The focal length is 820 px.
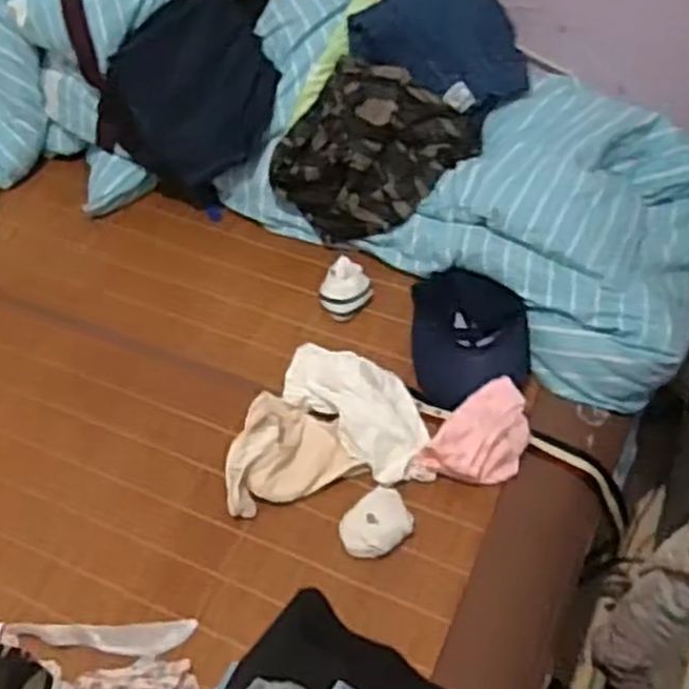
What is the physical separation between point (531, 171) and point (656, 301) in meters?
0.259

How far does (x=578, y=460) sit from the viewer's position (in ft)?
3.734

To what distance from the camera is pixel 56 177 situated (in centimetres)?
147.8

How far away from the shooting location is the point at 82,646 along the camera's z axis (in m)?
0.963

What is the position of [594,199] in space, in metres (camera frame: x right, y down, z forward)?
(0.365, -0.211, 1.234)

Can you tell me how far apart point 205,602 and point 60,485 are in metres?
0.261

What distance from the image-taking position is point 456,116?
130.9cm

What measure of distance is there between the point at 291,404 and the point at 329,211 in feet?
1.216

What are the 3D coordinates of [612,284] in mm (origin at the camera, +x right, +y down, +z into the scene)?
(376, -83, 1181)

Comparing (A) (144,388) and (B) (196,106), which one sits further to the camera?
(B) (196,106)

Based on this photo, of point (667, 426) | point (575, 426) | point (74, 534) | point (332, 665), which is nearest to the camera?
point (332, 665)

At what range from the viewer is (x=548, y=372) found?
121.8 centimetres

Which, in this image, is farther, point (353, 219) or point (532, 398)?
point (353, 219)

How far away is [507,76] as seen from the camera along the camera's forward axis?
1347mm

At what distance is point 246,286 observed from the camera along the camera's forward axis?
1304 millimetres

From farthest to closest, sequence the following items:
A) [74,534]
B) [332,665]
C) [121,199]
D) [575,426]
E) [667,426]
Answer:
[667,426] > [121,199] > [575,426] > [74,534] > [332,665]

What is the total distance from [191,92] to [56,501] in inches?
27.41

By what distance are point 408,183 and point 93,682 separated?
0.860m

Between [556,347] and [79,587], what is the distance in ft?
2.383

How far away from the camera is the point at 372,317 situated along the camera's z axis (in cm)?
128.4

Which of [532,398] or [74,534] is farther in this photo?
[532,398]

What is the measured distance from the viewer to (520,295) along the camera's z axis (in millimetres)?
1229

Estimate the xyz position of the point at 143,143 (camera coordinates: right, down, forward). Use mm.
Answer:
(-344, -343, 1402)
